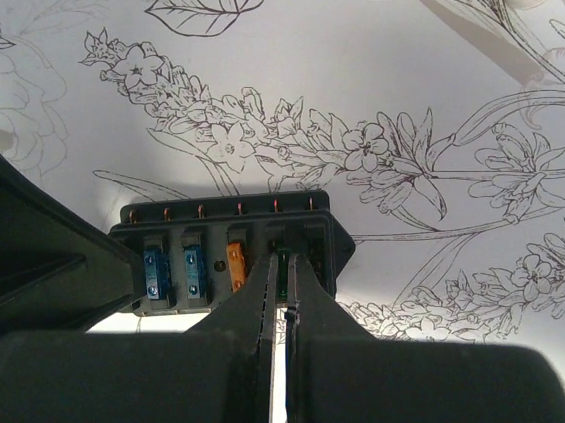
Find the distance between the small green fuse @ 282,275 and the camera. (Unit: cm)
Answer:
12.1cm from the camera.
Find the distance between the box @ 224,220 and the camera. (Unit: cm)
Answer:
15.9cm from the camera.
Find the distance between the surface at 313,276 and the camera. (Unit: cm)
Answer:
11.6cm from the camera.
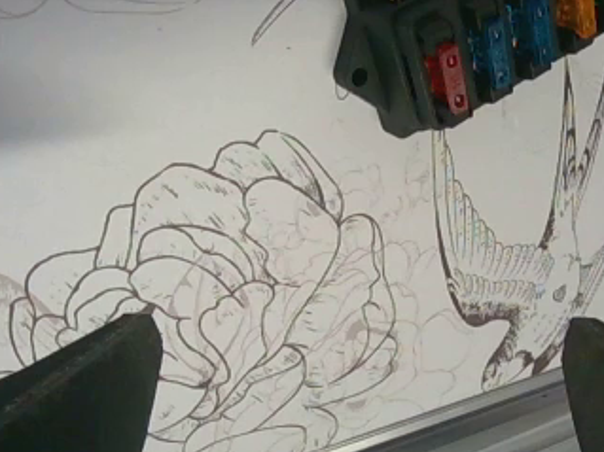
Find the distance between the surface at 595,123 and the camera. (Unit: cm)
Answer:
28.1cm from the camera.
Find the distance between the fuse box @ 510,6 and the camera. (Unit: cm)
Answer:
20.5cm from the camera.
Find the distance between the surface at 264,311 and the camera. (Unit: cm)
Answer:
24.2cm from the camera.
